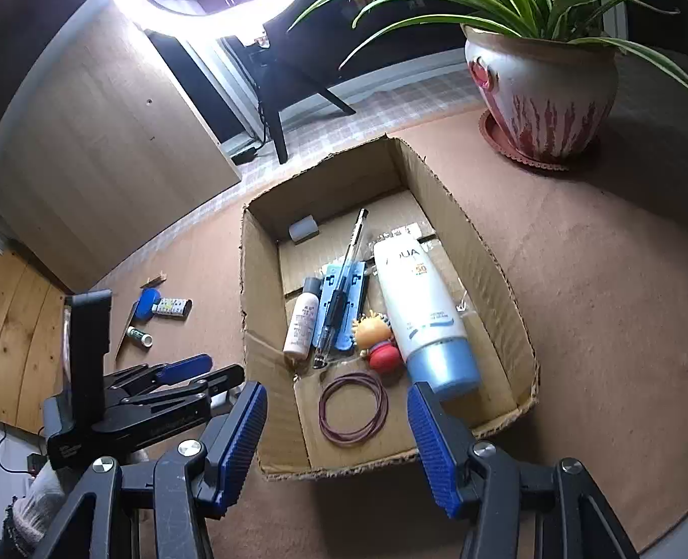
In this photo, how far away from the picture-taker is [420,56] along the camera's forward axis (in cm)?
48.2

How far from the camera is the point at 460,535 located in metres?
0.14

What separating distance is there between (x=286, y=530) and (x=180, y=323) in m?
0.28

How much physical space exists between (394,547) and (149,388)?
239 mm

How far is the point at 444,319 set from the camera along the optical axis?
19.5 cm

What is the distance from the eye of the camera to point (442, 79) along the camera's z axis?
1.480ft

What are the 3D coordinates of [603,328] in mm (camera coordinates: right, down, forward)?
(200, 32, 176)

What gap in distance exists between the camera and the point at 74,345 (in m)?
0.13

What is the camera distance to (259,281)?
26.9cm

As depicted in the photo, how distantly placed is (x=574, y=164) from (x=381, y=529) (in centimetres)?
38.7

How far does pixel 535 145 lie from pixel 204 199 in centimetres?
50.0

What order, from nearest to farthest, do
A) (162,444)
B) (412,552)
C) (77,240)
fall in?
(412,552), (162,444), (77,240)

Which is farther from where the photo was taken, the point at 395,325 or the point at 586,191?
the point at 586,191

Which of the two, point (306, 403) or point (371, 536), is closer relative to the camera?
point (371, 536)

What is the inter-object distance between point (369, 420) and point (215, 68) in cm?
54.5

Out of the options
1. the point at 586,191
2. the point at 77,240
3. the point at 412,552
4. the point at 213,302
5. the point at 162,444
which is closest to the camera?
the point at 412,552

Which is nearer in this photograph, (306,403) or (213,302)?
(306,403)

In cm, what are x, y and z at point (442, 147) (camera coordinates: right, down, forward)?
(11.9, -16.3, 34.3)

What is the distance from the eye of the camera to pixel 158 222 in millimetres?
508

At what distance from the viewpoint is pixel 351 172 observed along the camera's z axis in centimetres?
30.5

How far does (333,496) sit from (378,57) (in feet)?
2.16

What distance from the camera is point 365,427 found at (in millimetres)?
203

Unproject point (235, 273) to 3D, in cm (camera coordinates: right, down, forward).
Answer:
(-12.9, -0.9, 35.8)
